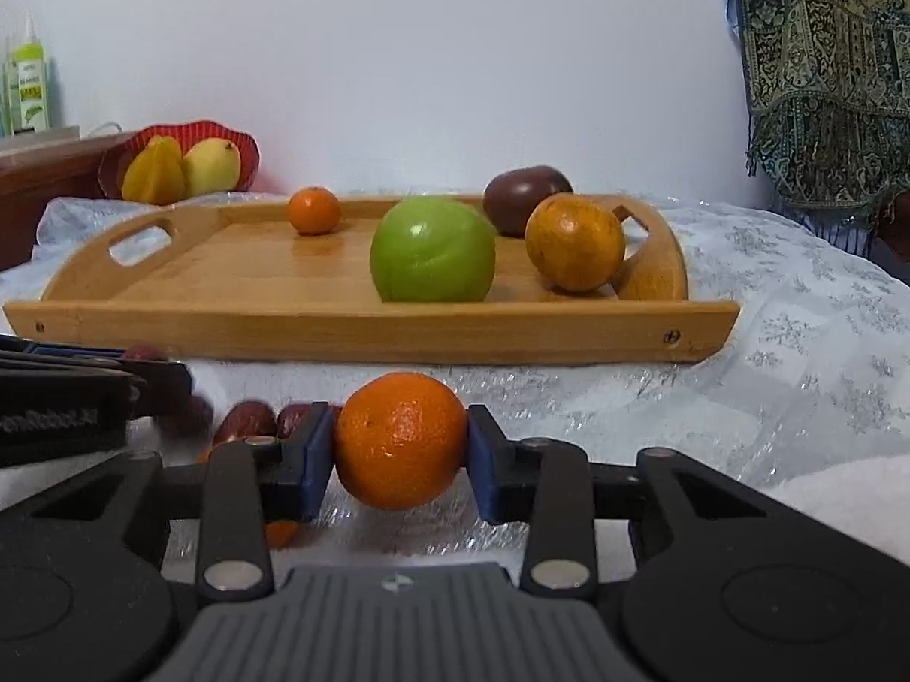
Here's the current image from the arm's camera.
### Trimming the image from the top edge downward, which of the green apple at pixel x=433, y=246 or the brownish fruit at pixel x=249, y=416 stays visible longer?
the brownish fruit

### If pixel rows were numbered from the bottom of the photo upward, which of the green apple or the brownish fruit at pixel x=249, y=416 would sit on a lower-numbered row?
the brownish fruit

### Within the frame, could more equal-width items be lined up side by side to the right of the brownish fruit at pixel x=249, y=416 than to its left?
yes

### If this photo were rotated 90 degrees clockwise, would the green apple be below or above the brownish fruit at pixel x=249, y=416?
below

